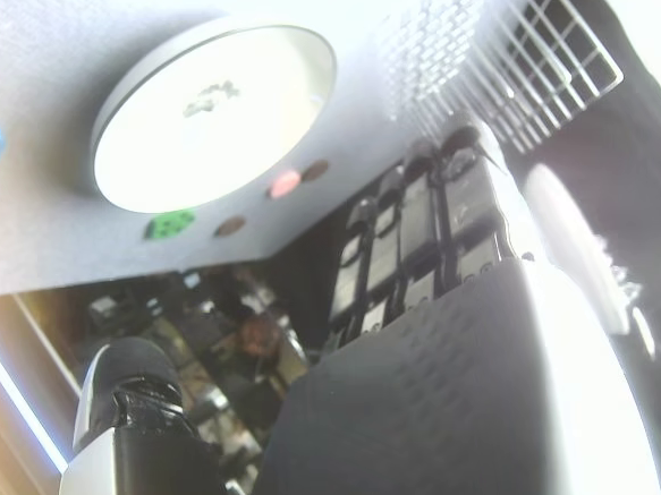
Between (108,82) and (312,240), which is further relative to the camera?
(312,240)

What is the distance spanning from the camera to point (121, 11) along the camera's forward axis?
7.81 inches

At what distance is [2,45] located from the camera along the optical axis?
179 mm

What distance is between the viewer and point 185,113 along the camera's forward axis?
0.277 metres

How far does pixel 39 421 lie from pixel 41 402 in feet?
0.086

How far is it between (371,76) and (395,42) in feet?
0.147

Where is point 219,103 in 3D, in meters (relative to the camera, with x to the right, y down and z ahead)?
(-0.081, -0.106, 0.290)

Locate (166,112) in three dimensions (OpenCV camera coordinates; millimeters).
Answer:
(-109, -89, 263)

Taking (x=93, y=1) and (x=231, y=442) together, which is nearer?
(x=93, y=1)

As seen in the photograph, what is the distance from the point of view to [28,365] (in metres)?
0.521

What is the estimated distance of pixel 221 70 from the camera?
0.259 metres

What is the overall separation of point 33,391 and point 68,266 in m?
0.263

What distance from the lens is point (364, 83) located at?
0.422 meters

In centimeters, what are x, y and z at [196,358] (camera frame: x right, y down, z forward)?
(-99.6, 83.3, 281.3)

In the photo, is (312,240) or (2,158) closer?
(2,158)

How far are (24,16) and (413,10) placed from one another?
0.975 ft

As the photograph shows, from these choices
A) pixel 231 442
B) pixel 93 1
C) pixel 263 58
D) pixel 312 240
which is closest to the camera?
pixel 93 1

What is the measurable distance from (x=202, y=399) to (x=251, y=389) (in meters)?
0.365

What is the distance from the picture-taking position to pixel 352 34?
0.328m

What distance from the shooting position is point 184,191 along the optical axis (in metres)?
0.341

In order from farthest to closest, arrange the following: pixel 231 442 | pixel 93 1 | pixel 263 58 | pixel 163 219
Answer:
pixel 231 442, pixel 163 219, pixel 263 58, pixel 93 1

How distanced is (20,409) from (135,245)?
11.11 inches

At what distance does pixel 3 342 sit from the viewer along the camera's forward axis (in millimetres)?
507
